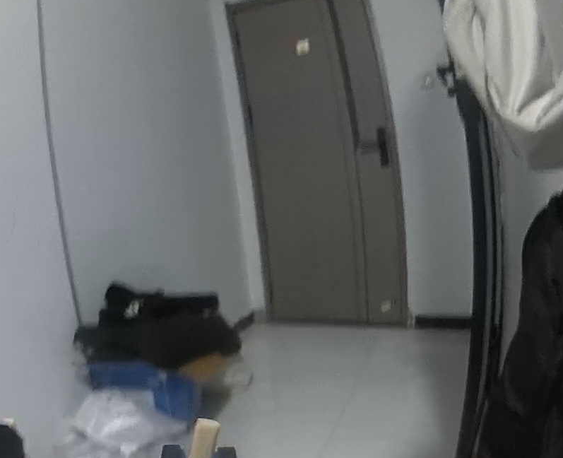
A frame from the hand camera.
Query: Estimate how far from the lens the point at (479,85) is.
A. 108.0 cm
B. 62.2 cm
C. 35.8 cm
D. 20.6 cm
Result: C.
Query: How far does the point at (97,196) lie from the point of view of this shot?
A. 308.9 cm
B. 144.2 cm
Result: B.
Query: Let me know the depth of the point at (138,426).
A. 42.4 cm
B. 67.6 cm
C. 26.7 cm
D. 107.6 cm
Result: D.
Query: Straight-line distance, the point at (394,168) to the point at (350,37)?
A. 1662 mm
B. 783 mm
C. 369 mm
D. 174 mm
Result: B.
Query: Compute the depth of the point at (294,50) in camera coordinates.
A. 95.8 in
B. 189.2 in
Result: A.
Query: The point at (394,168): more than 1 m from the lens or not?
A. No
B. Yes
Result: B.
